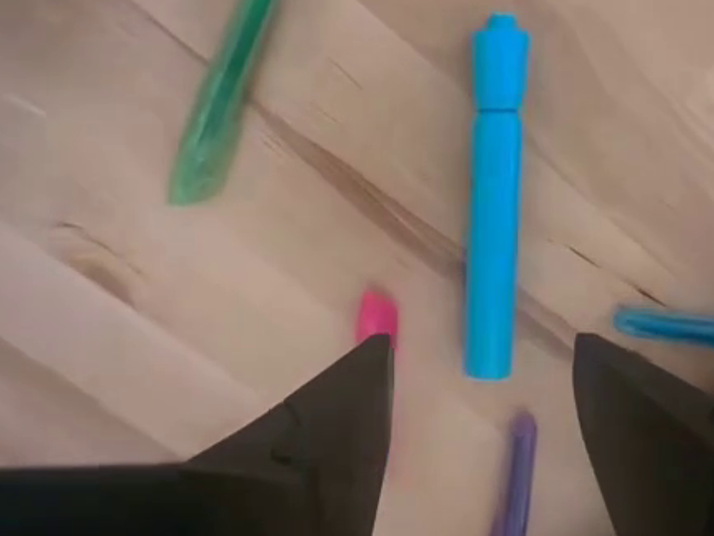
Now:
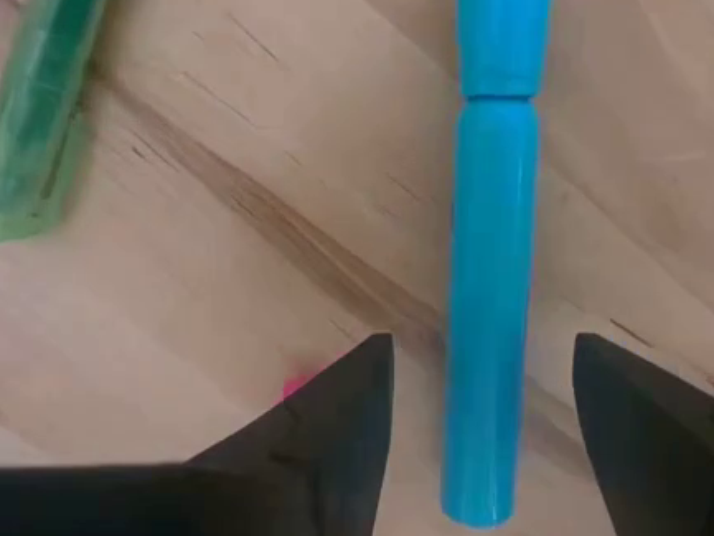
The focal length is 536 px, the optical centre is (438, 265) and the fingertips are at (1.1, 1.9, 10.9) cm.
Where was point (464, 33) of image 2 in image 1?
[479, 74]
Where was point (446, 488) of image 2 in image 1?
[465, 361]
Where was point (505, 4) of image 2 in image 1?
[504, 58]
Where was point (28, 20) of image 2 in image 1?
[213, 67]
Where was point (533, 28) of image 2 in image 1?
[520, 72]
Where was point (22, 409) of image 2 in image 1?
[184, 322]
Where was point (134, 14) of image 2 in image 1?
[271, 60]
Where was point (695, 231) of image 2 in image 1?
[623, 191]
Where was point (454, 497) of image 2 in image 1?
[471, 365]
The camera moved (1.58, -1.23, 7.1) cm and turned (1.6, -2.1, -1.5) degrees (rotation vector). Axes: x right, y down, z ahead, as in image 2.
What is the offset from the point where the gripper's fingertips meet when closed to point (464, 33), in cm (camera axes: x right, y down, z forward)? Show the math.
Same point in image 1: (479, 74)
Lens distortion: small
Corrected for the turn = (479, 74) rotated by (-1.6, 2.1, 1.5) degrees = (503, 91)
Parallax in y = 91 - 33 = 58 px
Pixels from centre = 91 - 265 = -174 px
Depth = (focal length * move down - pixels from centre * move ahead) / parallax = (536 * (-1.23) - (-174) * 7.1) / 58 = (-659.28 - (-1235.4)) / 58 = 576.12 / 58 = 9.9 cm
Right of the camera = (x - centre x) * depth / focal length = (464 - 438) * 9.9 / 536 = 0.5 cm
Down from the camera = (y - centre y) * depth / focal length = (33 - 265) * 9.9 / 536 = -4.3 cm
Offset = (right, down, depth) - fingertips = (0.5, -4.3, 9.9) - (1.1, 1.9, 10.9) = (-0.6, -6.2, -1.0) cm
Between the fingers? no
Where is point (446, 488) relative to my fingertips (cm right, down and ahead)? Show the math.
Same point in image 1: (465, 361)
Lens distortion: small
Corrected for the turn = (465, 361) rotated by (-1.6, 2.1, 1.5) degrees = (482, 378)
Parallax in y = 378 - 488 = -110 px
Pixels from centre = 378 - 265 = 113 px
Depth = (focal length * move down - pixels from centre * move ahead) / parallax = (536 * (-1.23) - 113 * 7.1) / (-110) = (-659.28 - 802.3) / (-110) = -1461.58 / (-110) = 13.3 cm
Right of the camera = (x - centre x) * depth / focal length = (446 - 438) * 13.3 / 536 = 0.2 cm
Down from the camera = (y - centre y) * depth / focal length = (488 - 265) * 13.3 / 536 = 5.5 cm
Offset = (right, down, depth) - fingertips = (0.2, 5.5, 13.3) - (1.1, 1.9, 10.9) = (-0.9, 3.6, 2.4) cm
Between the fingers? no
